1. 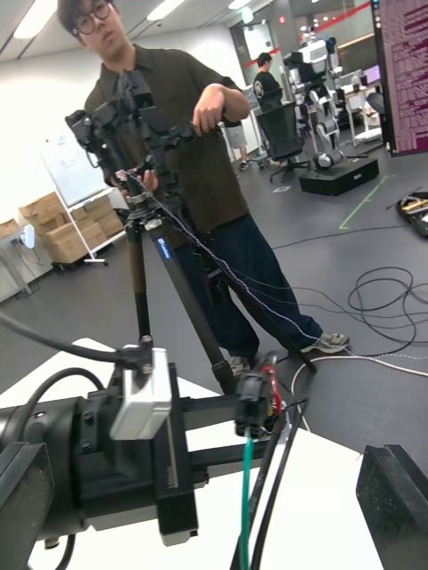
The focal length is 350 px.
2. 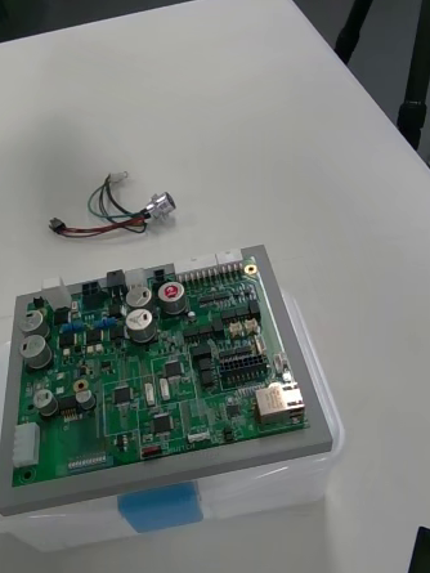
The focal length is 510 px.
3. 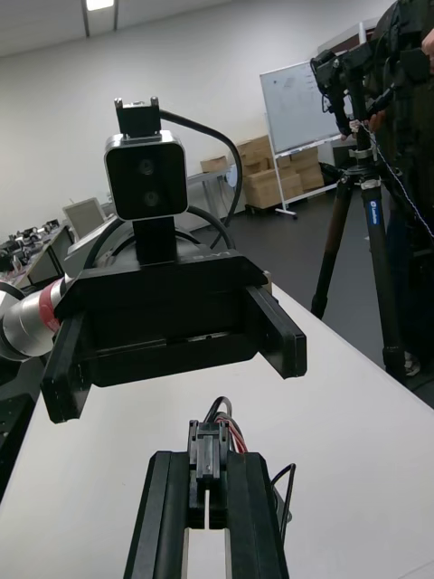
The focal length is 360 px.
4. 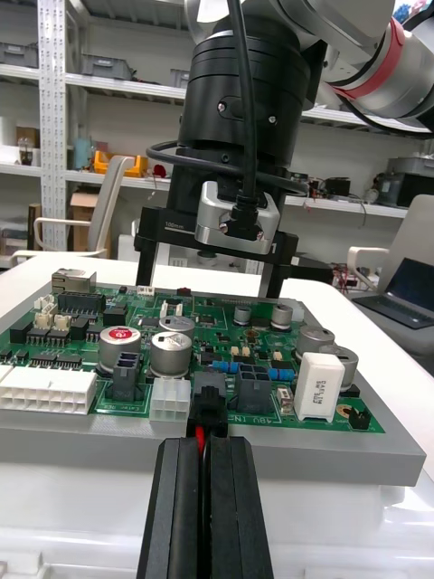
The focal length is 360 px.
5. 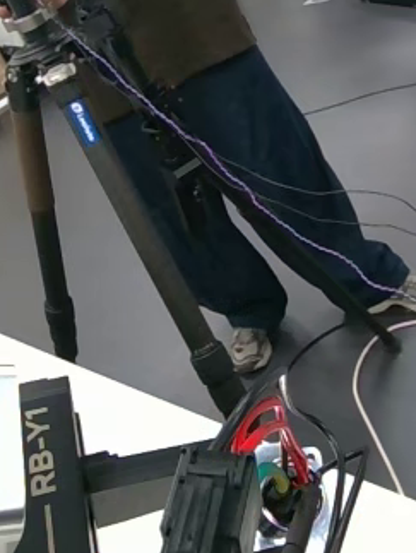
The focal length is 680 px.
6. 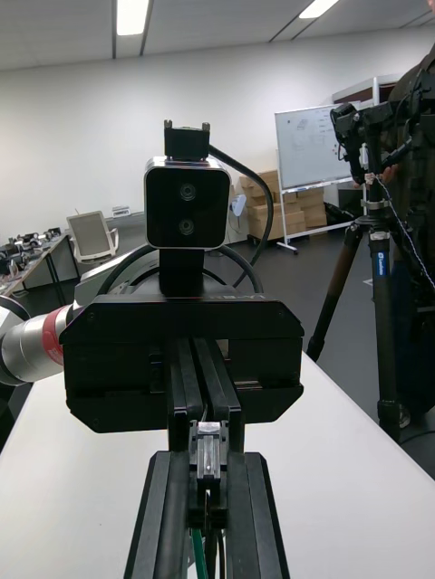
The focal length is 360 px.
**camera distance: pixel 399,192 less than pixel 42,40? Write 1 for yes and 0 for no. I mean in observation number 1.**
1

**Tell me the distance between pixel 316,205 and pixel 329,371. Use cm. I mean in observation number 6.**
They're about 314cm apart.

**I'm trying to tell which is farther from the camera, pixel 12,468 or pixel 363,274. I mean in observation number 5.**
Pixel 363,274 sits farther back.

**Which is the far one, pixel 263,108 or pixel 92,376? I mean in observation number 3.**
The farther one is pixel 263,108.

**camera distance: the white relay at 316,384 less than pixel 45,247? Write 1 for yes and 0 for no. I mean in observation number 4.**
1

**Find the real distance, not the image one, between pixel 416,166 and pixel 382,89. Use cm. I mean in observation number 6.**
About 474cm.

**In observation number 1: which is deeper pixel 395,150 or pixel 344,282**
Pixel 344,282.

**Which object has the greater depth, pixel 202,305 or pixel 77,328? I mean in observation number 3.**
Pixel 202,305 is the more distant one.

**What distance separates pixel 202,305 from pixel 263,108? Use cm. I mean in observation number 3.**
Estimated: 519cm.

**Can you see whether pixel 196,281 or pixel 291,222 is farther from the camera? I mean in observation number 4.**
Pixel 291,222 is further.

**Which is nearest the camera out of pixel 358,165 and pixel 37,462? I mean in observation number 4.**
I'd say pixel 37,462.

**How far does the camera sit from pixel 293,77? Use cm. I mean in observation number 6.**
Around 478cm.

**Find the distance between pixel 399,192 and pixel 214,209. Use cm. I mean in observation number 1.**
My estimate is 257cm.

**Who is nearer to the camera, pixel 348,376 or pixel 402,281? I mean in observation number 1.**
Should be pixel 348,376.

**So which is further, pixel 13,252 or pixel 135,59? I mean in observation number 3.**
Pixel 135,59 is farther.

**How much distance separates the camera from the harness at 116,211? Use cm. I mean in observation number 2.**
I'd estimate 67cm.

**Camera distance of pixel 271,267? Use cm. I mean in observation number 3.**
I'd say 326cm.

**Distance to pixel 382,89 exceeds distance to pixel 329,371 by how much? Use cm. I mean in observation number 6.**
by 238cm

